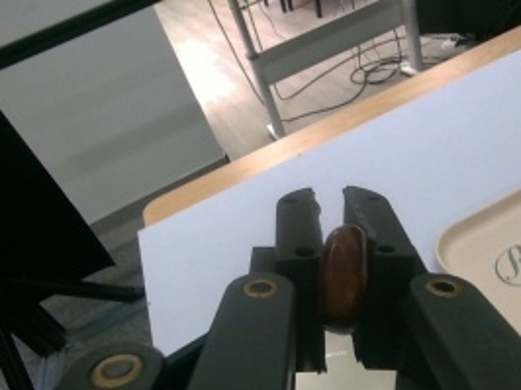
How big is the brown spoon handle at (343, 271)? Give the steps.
Actual size ≈ 2.2 cm
Endpoints: (343, 226), (343, 330)
Size in the image = 330 - 226 = 104 px
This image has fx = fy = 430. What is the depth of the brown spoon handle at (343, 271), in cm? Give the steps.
Depth = focal length × actual size / size in the image = 430 × 2.2 / 104 = 9.1 cm
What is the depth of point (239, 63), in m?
3.133
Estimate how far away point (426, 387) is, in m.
0.078
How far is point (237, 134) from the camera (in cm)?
217.0
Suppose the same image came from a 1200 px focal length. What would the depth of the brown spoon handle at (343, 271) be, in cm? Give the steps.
Depth = focal length × actual size / size in the image = 1200 × 2.2 / 104 = 25.4 cm
